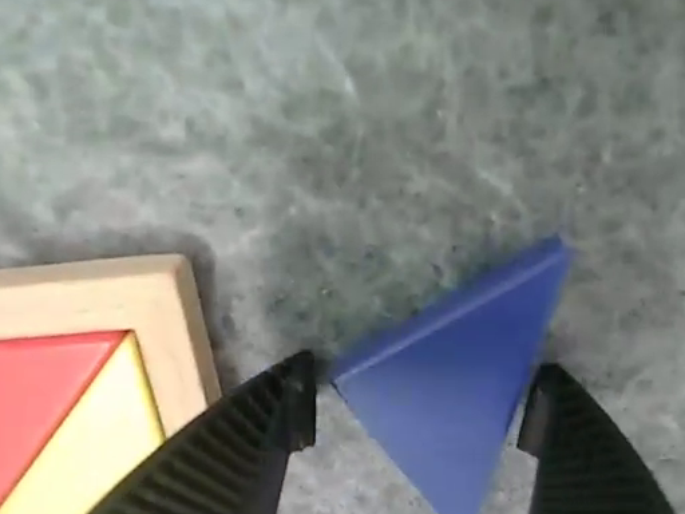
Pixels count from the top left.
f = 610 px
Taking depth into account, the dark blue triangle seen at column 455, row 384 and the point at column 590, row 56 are 2.3 inches apart.
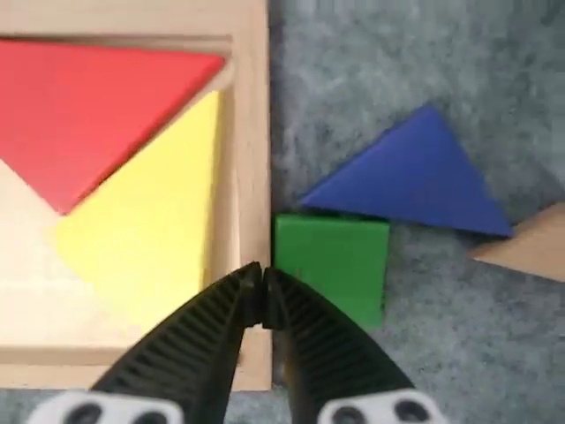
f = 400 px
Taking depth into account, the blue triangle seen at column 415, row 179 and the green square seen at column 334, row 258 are 1.3 inches apart.
